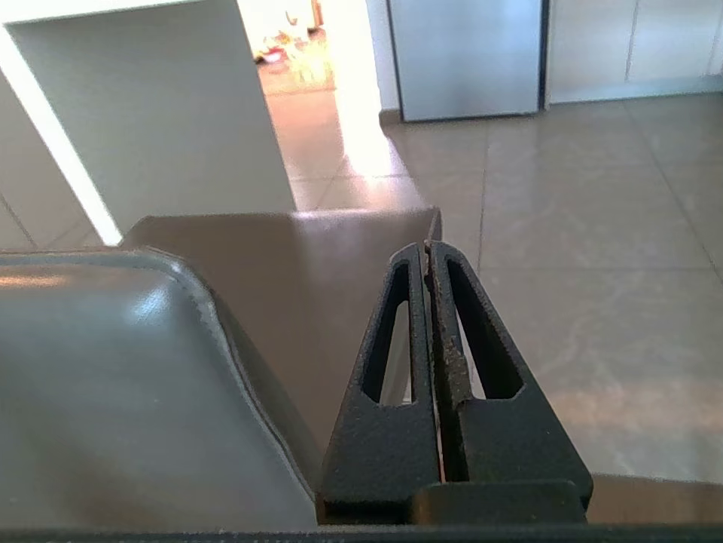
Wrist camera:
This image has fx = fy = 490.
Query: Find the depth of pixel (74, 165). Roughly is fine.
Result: 0.71 meters
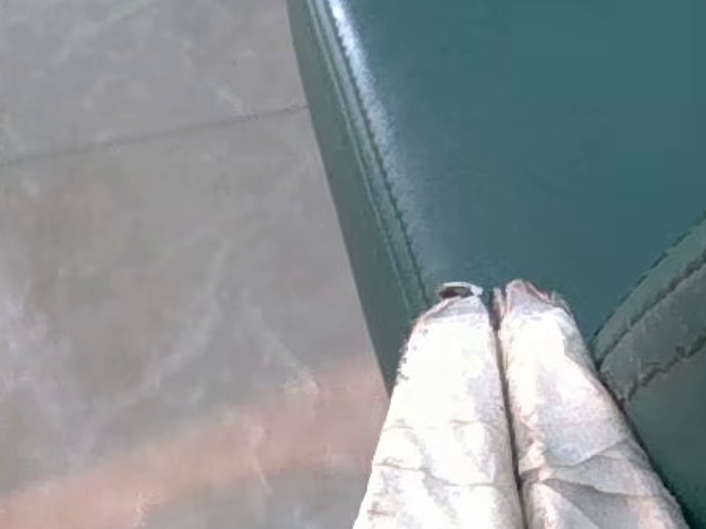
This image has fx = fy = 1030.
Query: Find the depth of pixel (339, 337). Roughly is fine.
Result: 1.05 meters
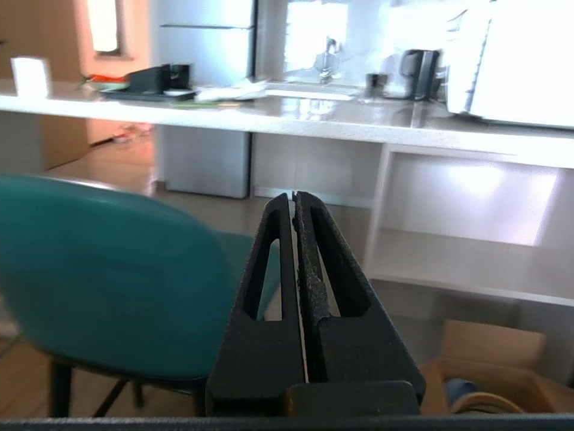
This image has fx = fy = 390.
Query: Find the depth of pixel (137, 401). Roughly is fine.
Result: 1.10 meters
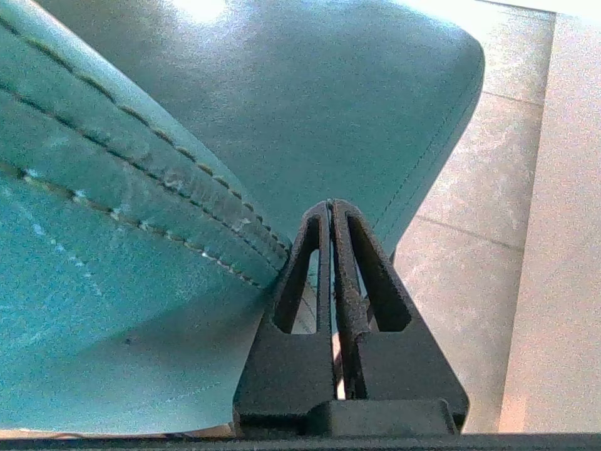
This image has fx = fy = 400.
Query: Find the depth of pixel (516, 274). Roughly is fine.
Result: 0.89 meters
